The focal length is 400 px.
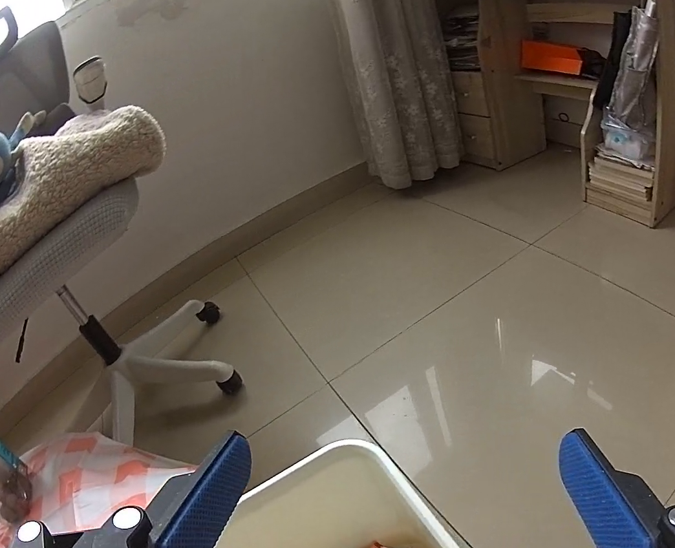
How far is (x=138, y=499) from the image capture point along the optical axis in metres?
0.37

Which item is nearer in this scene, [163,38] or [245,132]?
[163,38]

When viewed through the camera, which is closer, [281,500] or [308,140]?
[281,500]

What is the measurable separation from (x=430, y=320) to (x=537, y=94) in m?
1.02

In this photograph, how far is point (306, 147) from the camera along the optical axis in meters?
1.38

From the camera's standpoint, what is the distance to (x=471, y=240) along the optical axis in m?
1.01

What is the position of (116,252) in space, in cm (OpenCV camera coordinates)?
(-75.5, -9.3, 120.4)

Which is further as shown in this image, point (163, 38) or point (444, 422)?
point (163, 38)

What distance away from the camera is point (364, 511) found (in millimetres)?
362

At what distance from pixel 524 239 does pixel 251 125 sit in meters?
0.93

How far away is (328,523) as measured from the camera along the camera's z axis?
355 millimetres

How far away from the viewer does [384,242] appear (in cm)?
113.5

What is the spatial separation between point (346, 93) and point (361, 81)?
0.25 m

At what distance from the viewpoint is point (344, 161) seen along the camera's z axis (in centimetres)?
145.5

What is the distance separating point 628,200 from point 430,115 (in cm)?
66.6

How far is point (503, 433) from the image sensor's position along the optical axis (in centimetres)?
55.4

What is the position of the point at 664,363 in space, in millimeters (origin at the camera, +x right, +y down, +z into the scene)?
(572, 143, 517)
